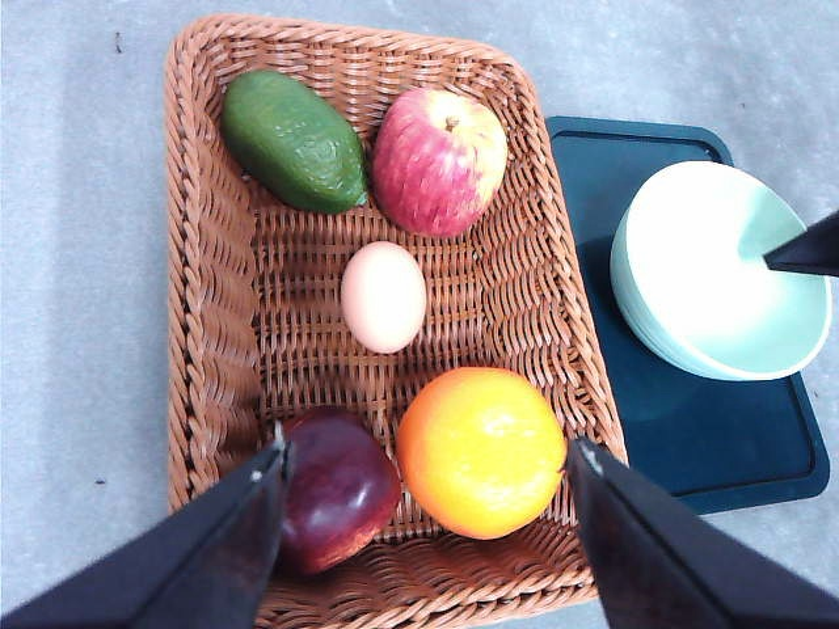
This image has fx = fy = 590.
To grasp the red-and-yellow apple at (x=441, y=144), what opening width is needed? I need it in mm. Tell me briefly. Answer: 68mm
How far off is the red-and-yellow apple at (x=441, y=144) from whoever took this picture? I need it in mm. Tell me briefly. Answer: 292mm from the camera.
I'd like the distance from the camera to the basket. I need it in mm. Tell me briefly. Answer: I'd say 305mm.
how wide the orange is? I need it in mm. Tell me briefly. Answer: 74mm, roughly.
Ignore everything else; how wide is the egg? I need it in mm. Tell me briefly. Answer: It measures about 42mm.
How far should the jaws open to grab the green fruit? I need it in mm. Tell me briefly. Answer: 54mm
